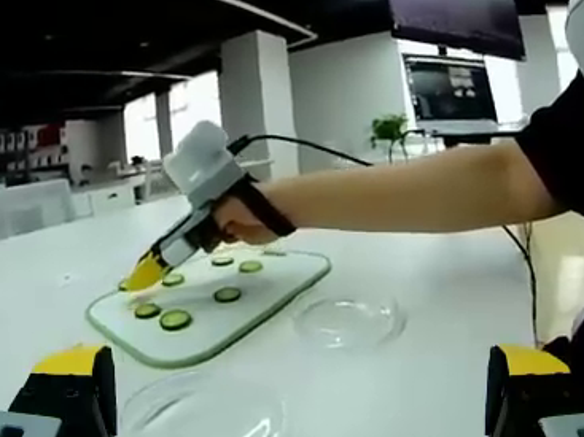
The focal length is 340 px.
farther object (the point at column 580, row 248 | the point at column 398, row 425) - The point at column 580, row 248.
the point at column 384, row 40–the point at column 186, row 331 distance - 16.5 ft.
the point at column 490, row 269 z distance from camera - 1.2 ft.
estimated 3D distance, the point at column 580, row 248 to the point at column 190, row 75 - 19.9 ft.
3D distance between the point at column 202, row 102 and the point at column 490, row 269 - 19.3 ft.
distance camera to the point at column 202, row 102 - 18.1 ft.
